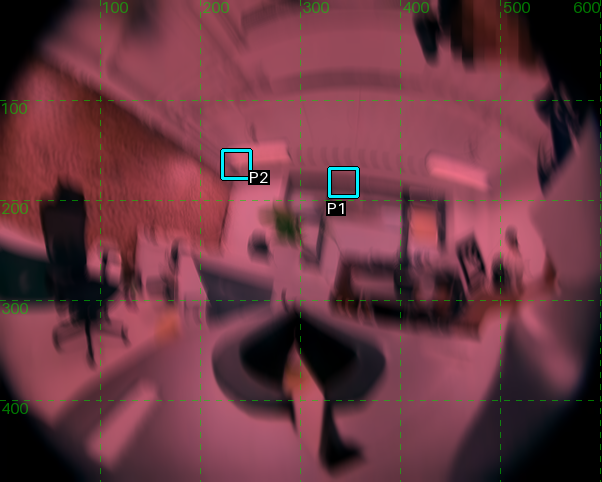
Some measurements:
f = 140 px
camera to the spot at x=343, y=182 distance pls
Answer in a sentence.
The depth is 3.00 metres.
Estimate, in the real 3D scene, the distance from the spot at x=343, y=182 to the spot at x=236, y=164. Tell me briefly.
roughly 2.69 metres
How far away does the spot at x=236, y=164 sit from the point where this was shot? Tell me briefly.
Depth: 3.21 metres.
